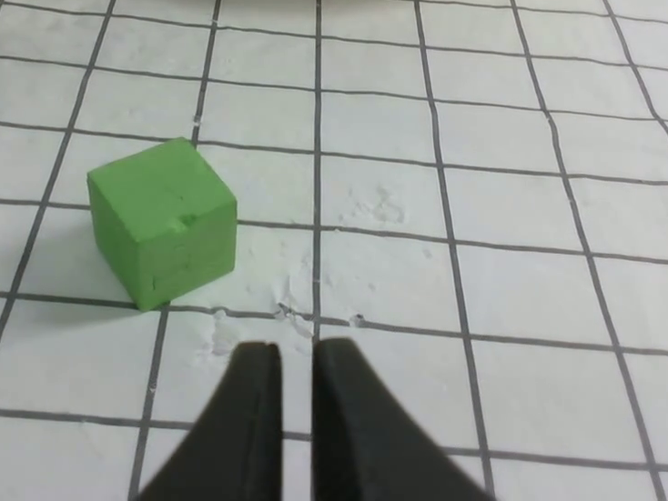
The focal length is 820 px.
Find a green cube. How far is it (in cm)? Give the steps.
Location: (160, 197)
Edge pixels: (134, 155), (197, 286)
Size in pixels = √((197 - 134)² + (286 - 155)²) = 145 px
Real size ≈ 4.6 cm
Depth = focal length · real size / size in pixels = 820 · 4.6 / 145 = 26.0 cm
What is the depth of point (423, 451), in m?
0.085
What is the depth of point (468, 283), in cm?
27.4
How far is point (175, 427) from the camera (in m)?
0.230
